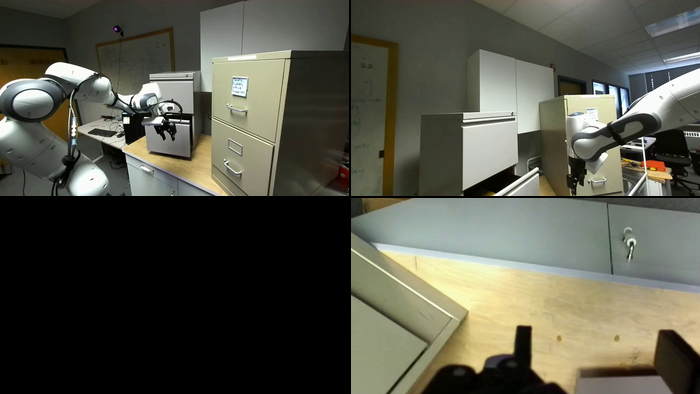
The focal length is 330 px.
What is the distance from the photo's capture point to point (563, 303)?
0.555m

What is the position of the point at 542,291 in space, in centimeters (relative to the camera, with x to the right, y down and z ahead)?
(2.8, -0.7, 55.5)

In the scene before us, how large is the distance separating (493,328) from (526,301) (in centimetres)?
8.4

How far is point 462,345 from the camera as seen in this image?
0.623m

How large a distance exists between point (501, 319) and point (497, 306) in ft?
0.084

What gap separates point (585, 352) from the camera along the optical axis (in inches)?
22.76

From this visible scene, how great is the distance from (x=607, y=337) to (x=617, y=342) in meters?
0.019

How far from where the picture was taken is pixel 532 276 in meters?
0.549

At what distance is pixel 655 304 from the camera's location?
52.6 centimetres

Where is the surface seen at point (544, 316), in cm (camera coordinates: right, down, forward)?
(3.3, 3.8, 57.2)

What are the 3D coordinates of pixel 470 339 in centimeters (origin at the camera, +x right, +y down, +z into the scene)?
(-10.4, 8.4, 61.7)

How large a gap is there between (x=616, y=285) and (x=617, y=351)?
12.3cm

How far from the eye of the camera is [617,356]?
0.570 metres

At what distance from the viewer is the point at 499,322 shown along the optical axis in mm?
592

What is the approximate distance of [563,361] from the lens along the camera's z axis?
0.591m

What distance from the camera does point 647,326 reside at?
0.544 m
